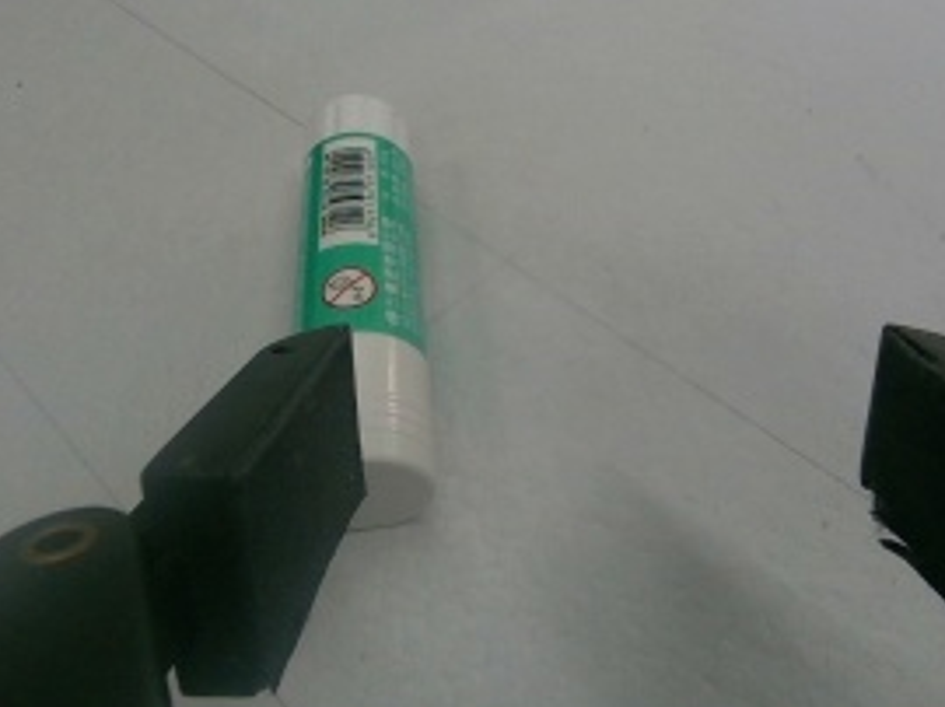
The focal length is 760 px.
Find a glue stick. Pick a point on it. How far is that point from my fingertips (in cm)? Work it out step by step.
Where the fingertips would meet: at (604, 390), depth ≈ 11.2 cm
Glue stick: at (358, 278), depth ≈ 13.9 cm
Forward = object depth − fingertip depth = 13.9 − 11.2 = 2.7 cm
Right of the fingertips ≈ -4.3 cm
Down from the fingertips ≈ -1.8 cm
Straight-line distance = √(forward² + right² + down²) = √(2.7² + (-4.3)² + (-1.8)²) = 5.4 cm
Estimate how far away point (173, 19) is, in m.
0.243
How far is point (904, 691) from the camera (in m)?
0.118
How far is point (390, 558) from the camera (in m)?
0.132
